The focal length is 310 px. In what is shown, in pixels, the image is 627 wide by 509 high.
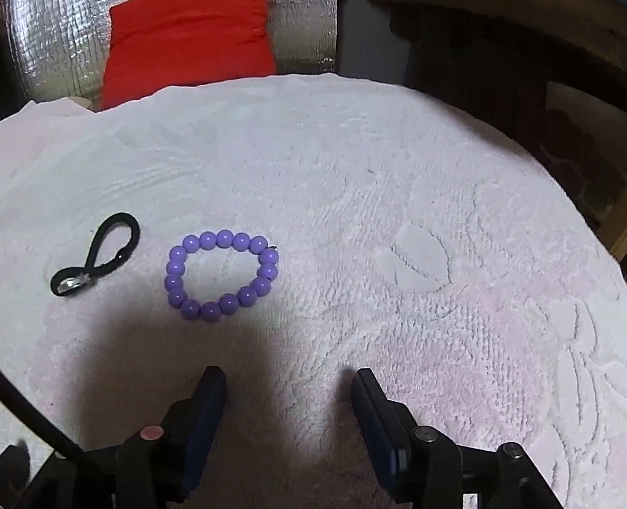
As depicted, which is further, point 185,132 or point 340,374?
point 185,132

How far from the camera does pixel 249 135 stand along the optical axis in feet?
0.88

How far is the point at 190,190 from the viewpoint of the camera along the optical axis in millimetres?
201

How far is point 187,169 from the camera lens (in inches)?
8.80

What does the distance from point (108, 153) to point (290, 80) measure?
0.31m

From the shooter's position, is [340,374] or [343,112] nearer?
[340,374]

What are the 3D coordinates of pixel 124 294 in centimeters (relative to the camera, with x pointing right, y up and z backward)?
(-9.8, -1.9, -13.8)

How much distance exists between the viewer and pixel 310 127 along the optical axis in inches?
11.21

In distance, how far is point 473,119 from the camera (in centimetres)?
38.2

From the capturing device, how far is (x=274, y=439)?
9.9 cm

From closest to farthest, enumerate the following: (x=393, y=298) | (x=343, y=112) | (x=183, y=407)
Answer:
(x=183, y=407), (x=393, y=298), (x=343, y=112)

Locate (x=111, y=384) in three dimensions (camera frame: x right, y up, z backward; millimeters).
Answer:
(-88, -55, -105)

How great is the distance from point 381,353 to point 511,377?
71mm

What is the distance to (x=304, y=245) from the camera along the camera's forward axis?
17.0 cm

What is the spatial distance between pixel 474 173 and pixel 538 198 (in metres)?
0.08

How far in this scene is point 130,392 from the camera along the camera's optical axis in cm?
10.4

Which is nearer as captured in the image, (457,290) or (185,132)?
(457,290)

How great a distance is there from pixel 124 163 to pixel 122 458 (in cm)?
26.6

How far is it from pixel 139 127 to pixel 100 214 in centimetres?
19.2

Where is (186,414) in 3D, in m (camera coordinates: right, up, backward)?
(-0.038, -0.047, -0.077)

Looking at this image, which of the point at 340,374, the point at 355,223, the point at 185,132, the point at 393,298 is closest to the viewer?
the point at 340,374

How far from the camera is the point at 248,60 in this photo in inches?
21.99

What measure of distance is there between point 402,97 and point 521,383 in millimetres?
410
